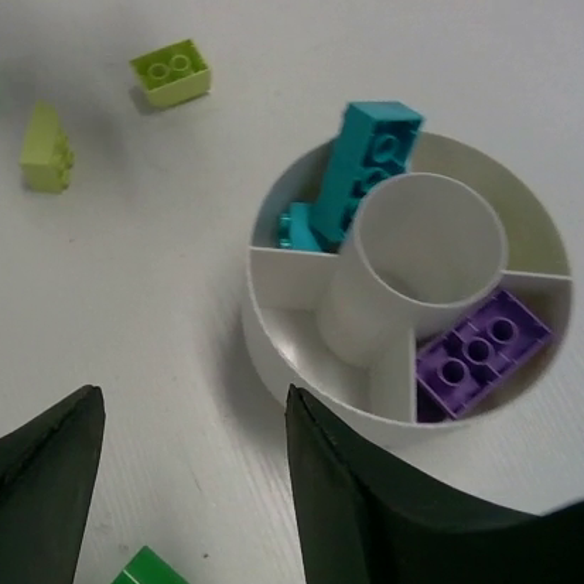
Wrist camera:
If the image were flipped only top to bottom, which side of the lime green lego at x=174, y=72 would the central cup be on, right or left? right
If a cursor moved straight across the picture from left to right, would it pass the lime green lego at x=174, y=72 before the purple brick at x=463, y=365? yes
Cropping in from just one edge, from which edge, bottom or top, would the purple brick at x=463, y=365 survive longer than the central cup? top
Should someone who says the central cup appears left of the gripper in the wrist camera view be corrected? yes
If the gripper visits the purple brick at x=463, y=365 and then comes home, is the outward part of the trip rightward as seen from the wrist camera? yes
